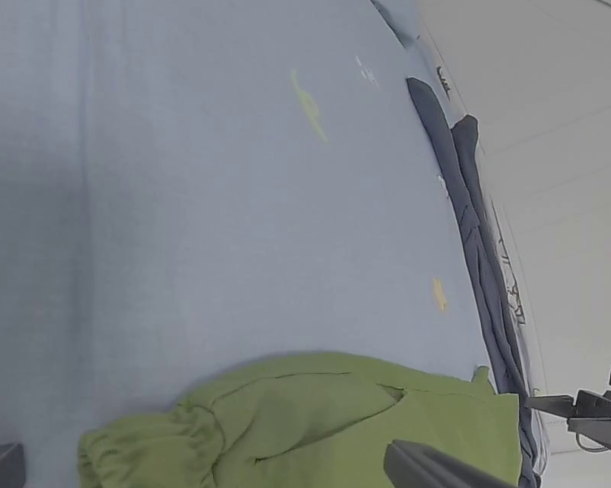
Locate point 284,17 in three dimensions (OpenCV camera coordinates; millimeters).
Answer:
(-9, -170, 276)

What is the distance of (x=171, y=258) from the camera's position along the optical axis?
0.12 meters

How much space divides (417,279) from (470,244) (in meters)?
0.28

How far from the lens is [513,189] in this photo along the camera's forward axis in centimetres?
94.6

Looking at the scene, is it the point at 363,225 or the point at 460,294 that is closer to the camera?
the point at 363,225

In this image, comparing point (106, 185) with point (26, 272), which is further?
point (106, 185)

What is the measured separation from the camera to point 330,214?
218 millimetres

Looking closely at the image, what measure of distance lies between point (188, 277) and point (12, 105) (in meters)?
0.07

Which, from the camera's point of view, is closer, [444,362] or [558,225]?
[444,362]

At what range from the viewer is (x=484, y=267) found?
23.80 inches

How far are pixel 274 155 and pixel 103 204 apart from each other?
10.3cm

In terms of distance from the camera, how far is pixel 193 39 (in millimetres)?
166

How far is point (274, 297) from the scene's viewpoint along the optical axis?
0.502ft

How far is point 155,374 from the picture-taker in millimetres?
98

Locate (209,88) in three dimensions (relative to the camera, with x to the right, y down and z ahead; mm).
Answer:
(-40, -68, 162)

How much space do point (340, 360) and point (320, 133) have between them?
140 mm

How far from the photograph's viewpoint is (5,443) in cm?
6.0

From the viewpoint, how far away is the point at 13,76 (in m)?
0.09

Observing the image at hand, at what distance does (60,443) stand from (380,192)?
27.2 centimetres

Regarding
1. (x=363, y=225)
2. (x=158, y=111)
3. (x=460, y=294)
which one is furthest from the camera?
(x=460, y=294)

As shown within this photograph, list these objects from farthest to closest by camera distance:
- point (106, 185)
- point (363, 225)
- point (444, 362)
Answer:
point (444, 362)
point (363, 225)
point (106, 185)

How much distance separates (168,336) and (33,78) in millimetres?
86

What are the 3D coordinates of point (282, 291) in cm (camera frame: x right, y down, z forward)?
(-0.9, 1.9, 15.9)
